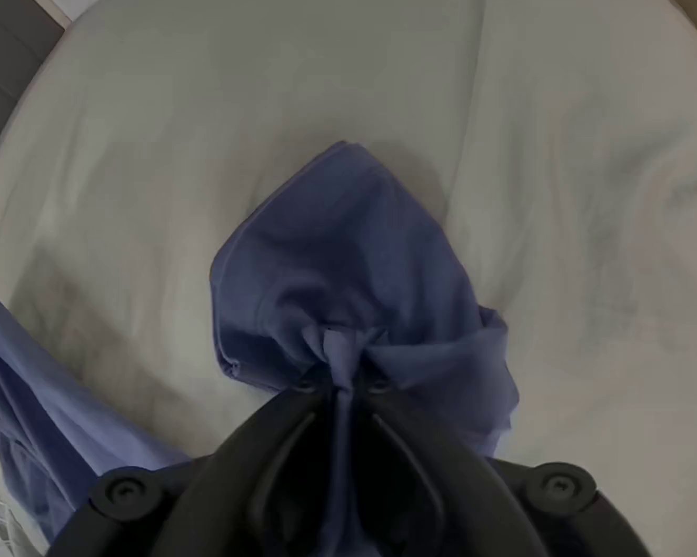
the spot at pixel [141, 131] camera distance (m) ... 0.149
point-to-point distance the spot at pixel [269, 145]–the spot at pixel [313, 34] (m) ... 0.084
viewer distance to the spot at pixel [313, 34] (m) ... 0.136
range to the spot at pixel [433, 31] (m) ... 0.122
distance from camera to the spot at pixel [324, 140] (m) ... 0.121
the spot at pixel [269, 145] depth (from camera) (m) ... 0.126
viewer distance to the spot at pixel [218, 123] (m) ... 0.135
